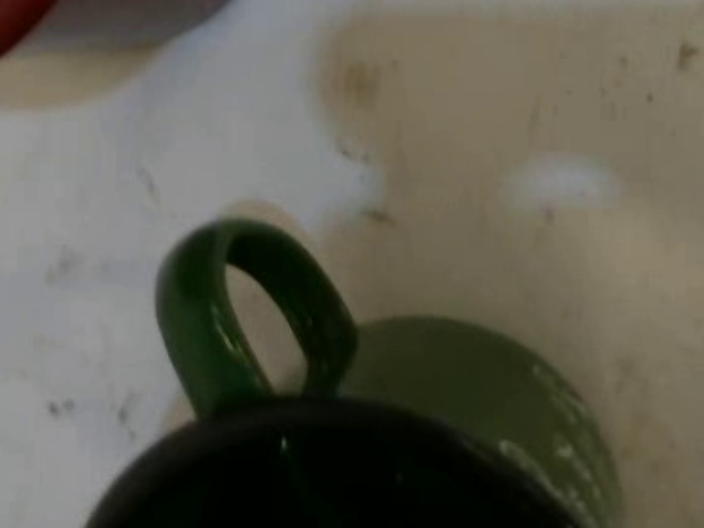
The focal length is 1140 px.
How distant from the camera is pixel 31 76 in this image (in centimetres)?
23.9

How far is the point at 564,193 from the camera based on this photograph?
21.6 centimetres

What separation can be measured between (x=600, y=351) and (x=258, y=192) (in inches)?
2.95

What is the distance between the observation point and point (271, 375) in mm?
240

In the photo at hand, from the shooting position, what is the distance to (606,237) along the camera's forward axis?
0.706ft

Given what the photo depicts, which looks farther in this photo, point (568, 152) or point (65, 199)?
point (65, 199)

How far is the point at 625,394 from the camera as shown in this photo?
22.0 cm

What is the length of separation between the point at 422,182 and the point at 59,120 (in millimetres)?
76

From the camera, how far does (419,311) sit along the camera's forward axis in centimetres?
22.8

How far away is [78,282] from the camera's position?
9.69 inches

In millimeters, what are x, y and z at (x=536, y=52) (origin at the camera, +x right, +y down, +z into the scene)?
(34, -39, 212)

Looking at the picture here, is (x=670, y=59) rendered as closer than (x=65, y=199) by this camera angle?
Yes

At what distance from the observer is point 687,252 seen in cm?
21.2

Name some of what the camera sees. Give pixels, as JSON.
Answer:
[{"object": "green mug", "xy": [462, 428]}]

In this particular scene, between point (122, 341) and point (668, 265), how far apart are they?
0.115 metres

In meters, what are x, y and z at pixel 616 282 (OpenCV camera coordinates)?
(0.050, 0.004, 0.216)
